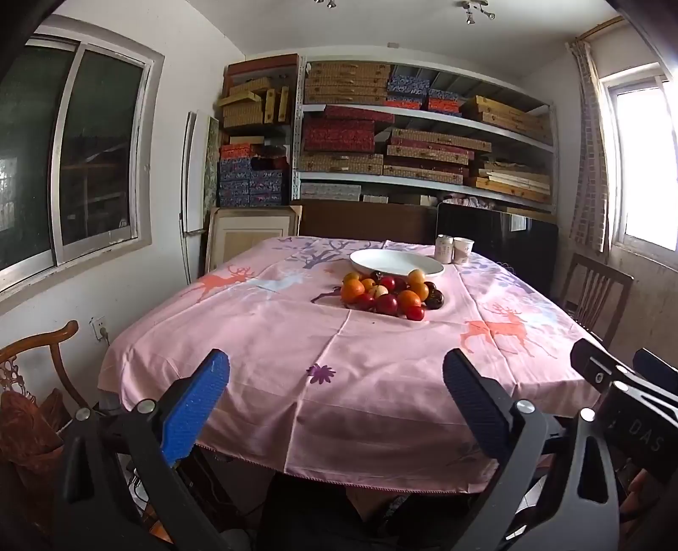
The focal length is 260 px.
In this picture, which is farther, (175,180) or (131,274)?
(175,180)

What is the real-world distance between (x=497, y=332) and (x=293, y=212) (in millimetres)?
1440

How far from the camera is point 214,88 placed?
55.65 inches

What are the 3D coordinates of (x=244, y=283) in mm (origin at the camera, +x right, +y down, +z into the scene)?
(-203, 9, 557)

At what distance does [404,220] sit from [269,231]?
86.4cm

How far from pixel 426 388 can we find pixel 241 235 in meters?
1.625

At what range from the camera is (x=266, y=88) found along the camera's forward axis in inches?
58.00

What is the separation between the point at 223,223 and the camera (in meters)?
1.655

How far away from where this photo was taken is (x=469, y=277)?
68.4 cm

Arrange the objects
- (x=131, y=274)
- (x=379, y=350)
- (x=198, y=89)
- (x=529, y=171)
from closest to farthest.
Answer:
(x=379, y=350), (x=131, y=274), (x=198, y=89), (x=529, y=171)

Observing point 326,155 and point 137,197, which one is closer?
point 137,197

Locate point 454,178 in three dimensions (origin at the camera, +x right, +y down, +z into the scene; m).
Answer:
(0.770, -0.657, 1.484)

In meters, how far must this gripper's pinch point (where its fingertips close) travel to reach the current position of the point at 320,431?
0.162

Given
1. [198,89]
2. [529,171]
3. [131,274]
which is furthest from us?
[529,171]

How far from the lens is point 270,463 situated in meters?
0.232

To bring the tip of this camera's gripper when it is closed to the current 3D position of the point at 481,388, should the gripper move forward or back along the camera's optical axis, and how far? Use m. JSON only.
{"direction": "back", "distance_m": 0.057}

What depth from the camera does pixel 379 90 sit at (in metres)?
1.352

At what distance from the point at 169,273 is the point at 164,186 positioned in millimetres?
544

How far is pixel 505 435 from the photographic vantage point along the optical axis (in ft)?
0.176

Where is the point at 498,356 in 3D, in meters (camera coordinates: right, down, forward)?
(0.235, 0.112, 0.313)

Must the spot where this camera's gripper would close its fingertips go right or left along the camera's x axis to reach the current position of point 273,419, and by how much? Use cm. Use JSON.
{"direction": "left", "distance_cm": 6.5}

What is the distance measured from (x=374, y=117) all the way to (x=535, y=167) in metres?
1.372

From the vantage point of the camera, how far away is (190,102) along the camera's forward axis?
123.1 centimetres

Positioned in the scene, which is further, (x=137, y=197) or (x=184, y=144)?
(x=184, y=144)

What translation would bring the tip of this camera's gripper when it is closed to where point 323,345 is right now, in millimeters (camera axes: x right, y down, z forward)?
(-17, 56, 219)

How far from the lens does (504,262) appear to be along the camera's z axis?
4.759ft

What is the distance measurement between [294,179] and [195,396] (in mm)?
1711
